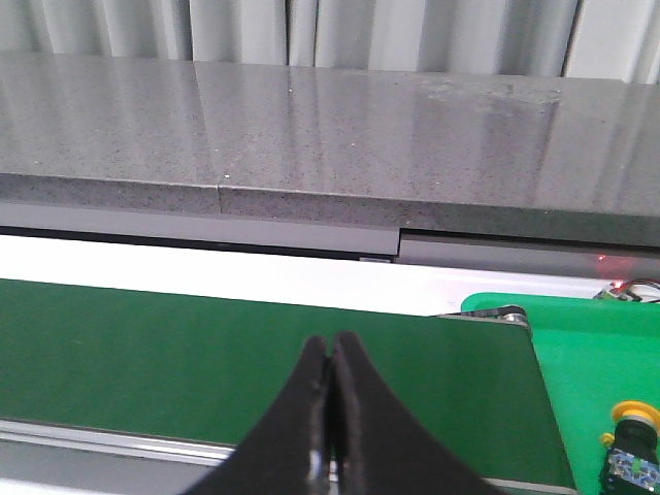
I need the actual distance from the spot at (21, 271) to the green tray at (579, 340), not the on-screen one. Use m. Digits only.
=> 0.624
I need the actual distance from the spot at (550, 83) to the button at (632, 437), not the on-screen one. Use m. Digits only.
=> 0.855
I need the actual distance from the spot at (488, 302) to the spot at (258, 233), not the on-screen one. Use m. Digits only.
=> 0.293
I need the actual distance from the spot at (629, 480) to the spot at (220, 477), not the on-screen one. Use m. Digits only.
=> 0.407
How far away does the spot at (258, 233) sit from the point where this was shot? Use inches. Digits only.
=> 25.7
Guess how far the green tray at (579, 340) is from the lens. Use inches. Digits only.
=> 20.6
